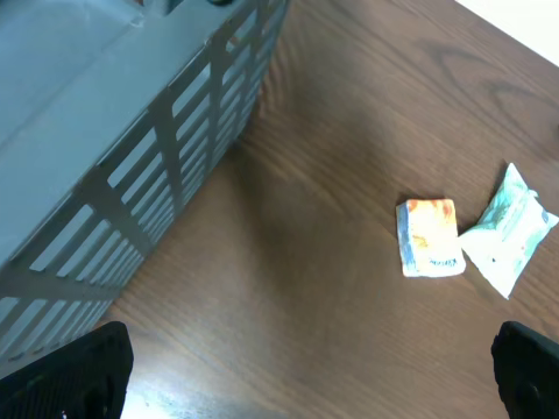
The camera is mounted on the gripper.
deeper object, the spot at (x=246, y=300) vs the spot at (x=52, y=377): the spot at (x=246, y=300)
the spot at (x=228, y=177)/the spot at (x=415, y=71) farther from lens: the spot at (x=415, y=71)
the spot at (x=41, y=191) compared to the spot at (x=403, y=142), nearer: the spot at (x=41, y=191)
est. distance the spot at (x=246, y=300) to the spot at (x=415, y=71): 329 millimeters
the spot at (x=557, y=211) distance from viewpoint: 414 millimeters
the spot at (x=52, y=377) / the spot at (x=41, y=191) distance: 40 millimeters
